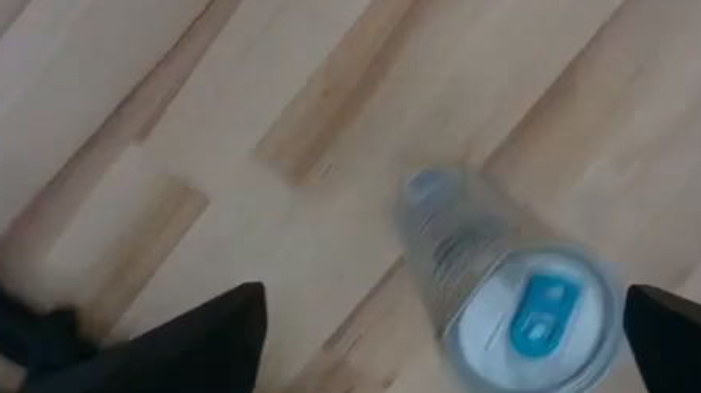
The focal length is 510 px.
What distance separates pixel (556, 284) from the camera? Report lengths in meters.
0.130 meters
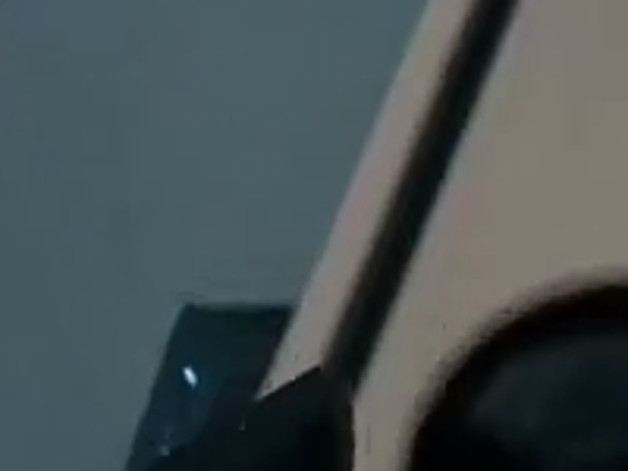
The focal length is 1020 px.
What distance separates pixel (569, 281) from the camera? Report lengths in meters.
0.267 meters
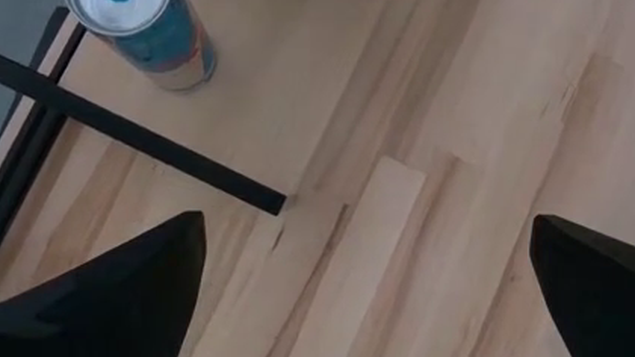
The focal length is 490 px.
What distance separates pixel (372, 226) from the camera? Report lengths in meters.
0.410 meters
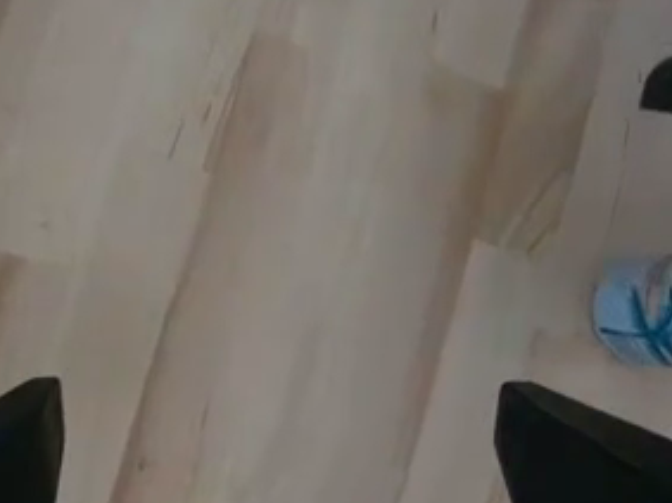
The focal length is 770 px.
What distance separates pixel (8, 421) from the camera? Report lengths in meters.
0.080 meters
